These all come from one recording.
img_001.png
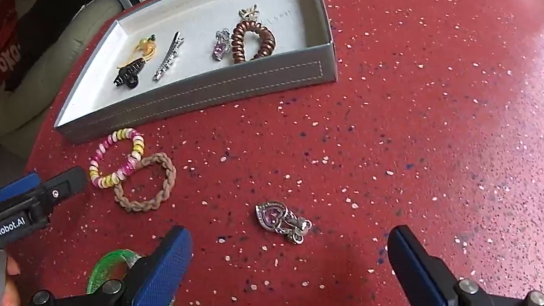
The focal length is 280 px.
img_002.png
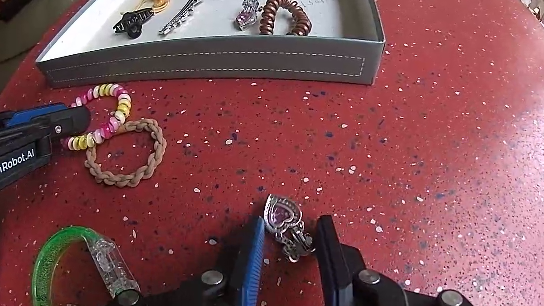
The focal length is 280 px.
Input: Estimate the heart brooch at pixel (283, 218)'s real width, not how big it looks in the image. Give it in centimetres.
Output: 1.6 cm
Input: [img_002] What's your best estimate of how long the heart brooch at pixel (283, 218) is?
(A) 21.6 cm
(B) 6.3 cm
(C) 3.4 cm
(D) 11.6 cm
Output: C
